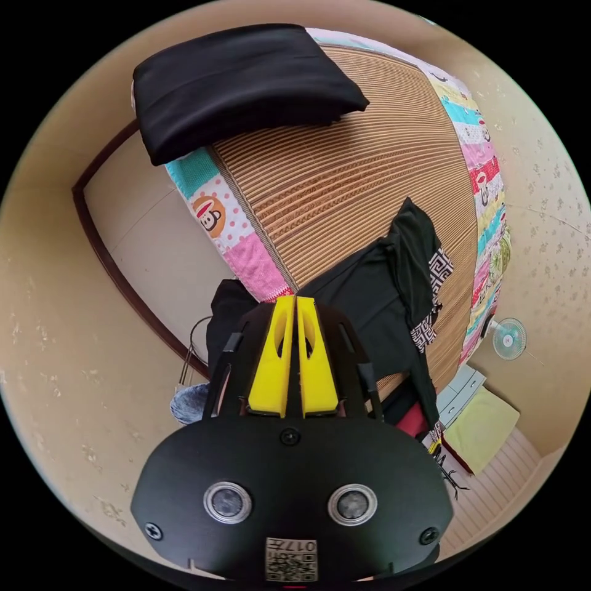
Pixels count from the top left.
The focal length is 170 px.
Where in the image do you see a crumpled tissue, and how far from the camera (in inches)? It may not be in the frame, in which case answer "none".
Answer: none
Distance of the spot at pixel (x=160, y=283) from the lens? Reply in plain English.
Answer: That's 31.1 inches.
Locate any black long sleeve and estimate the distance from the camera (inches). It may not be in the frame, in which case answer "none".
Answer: (x=369, y=295), 14.9 inches
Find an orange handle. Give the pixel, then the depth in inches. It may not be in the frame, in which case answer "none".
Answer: none
